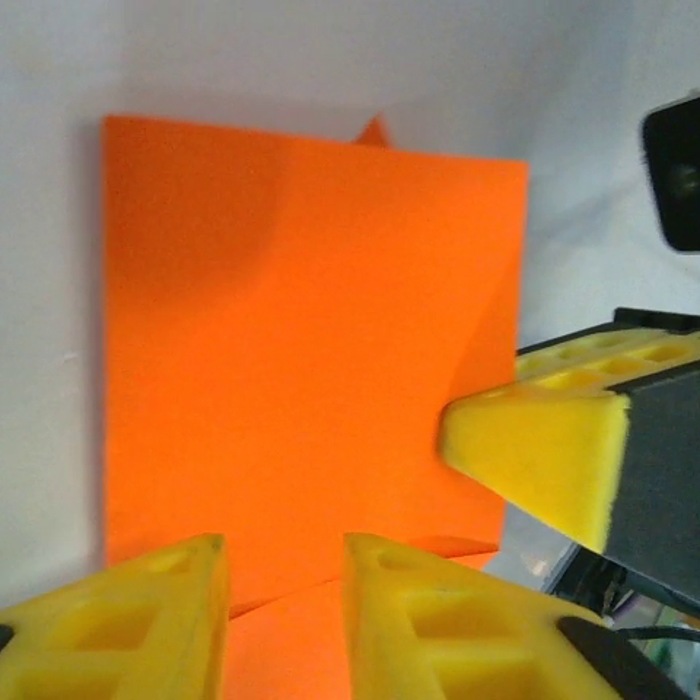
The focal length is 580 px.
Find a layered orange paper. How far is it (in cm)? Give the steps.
Location: (311, 292)
Edges: (285, 596), (315, 140)
Size in pixels = √((315 − 285)² + (596 − 140)²) = 457 px
True size ≈ 9.6 cm
Distance from the camera = focal length × true size ÷ size in pixels = 580 × 9.6 ÷ 457 = 12.2 cm
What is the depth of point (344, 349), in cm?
12.0
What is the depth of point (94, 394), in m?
0.10
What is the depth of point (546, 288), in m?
0.23
